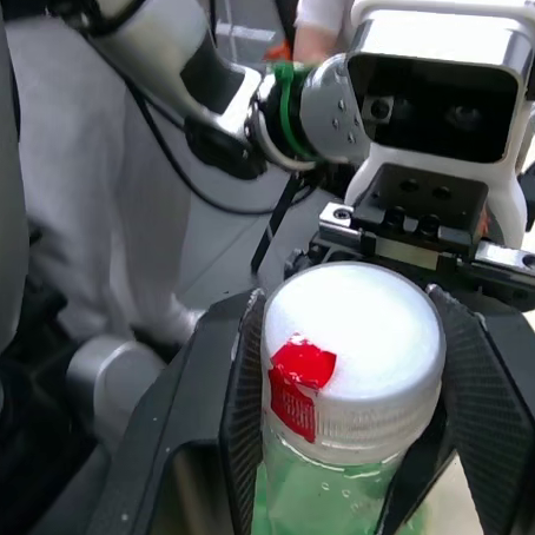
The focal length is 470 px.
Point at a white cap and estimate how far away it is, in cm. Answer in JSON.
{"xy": [360, 312], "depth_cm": 9.2}
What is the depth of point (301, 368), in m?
0.080
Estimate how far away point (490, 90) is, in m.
0.104
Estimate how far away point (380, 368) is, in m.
0.081
